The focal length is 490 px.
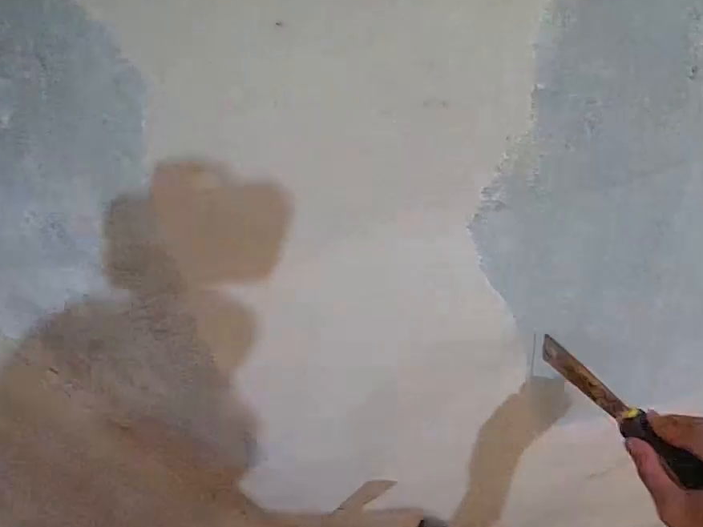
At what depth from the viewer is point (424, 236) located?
0.292 metres

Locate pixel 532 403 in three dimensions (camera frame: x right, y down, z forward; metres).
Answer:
(0.181, 0.141, 0.458)

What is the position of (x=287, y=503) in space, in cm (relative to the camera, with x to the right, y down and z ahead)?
(-9.4, 29.8, 57.3)

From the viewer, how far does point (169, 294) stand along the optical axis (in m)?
0.322

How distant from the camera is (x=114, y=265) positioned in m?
0.294

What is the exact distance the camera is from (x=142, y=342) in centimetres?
35.7

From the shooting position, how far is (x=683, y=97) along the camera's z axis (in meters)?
0.218

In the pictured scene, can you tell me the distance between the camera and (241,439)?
0.483 meters

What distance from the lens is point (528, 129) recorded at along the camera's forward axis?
23.9 centimetres

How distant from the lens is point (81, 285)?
0.298 meters

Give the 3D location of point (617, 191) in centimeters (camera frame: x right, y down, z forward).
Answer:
(15.8, -4.8, 26.6)

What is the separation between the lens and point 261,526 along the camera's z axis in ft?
1.912
